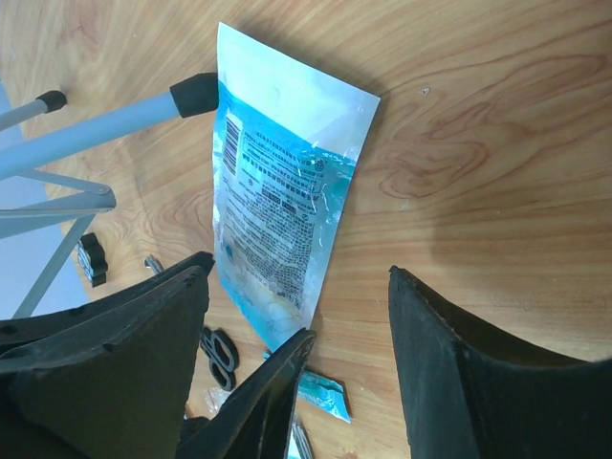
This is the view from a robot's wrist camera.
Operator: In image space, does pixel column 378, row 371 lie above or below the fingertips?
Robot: Below.
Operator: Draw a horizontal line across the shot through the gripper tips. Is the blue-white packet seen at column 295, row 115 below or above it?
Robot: Above.
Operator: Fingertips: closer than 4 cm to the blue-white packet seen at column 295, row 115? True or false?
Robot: False.
